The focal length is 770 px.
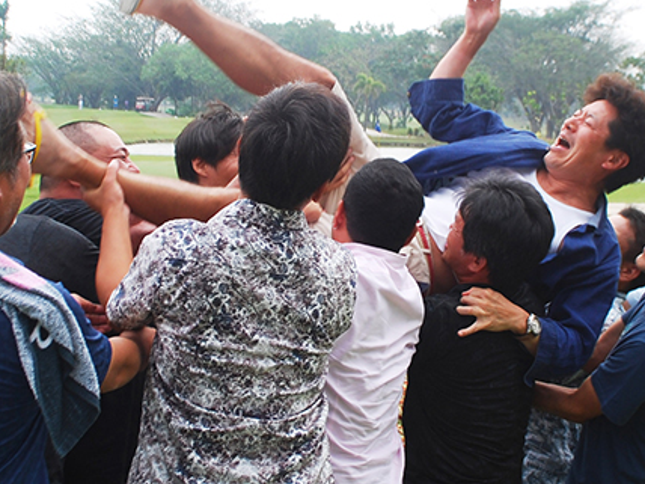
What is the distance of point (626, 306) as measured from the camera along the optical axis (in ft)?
10.1

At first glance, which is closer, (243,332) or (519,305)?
(243,332)

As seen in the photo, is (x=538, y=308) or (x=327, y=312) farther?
(x=538, y=308)

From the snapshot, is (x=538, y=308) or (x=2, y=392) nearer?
(x=2, y=392)

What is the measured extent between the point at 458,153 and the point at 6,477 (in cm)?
170

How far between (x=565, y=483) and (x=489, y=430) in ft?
1.86

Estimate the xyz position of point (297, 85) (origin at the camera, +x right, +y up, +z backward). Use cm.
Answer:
(-5, 33, -162)

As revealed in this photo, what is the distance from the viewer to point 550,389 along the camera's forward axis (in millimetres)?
2338

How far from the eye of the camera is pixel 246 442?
59.5 inches

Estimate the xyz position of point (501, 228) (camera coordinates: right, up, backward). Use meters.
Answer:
(0.47, 0.03, -2.05)

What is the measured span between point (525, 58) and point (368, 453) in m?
50.6

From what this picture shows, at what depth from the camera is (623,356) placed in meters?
2.23

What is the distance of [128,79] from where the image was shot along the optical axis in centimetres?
5657

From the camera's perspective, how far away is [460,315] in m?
2.05

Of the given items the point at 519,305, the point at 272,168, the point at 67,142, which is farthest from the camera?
the point at 519,305

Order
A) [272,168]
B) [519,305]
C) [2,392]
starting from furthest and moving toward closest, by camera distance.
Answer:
[519,305], [272,168], [2,392]

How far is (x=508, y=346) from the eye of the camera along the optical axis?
6.90ft

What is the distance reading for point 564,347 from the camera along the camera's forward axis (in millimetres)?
2102

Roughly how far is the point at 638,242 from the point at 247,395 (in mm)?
2172

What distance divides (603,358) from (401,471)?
3.42 feet

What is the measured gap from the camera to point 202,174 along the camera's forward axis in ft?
7.83

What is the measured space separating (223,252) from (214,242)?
0.03 meters

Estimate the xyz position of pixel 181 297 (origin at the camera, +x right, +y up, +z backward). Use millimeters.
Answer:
(-278, -110, -1494)
